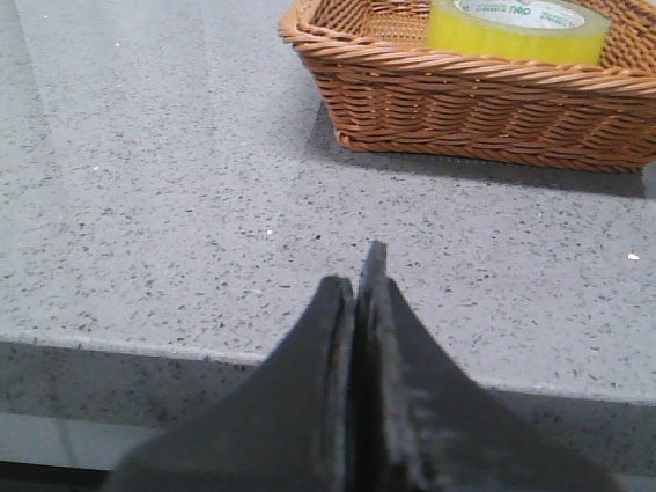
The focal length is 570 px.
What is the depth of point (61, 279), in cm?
20.8
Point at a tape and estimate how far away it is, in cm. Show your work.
Pixel: (520, 37)
Edges: (431, 15), (604, 35)
Apparent size = √((604 − 431)² + (35 − 15)²) = 174 px
Actual size ≈ 10.2 cm
Distance = focal length × actual size ÷ apparent size = 570 × 10.2 ÷ 174 = 33.4 cm
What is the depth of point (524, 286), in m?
0.226
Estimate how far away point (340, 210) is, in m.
0.263
